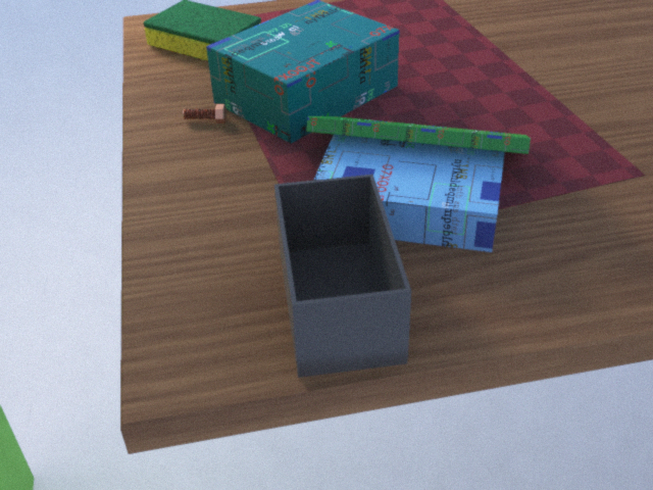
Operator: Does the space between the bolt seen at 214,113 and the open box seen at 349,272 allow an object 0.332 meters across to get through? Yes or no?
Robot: No.
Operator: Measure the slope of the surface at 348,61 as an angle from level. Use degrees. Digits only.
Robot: 89
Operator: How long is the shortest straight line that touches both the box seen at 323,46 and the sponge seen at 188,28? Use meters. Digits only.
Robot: 0.053
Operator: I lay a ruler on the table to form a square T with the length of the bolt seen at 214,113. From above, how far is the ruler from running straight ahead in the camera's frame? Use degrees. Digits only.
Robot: 3
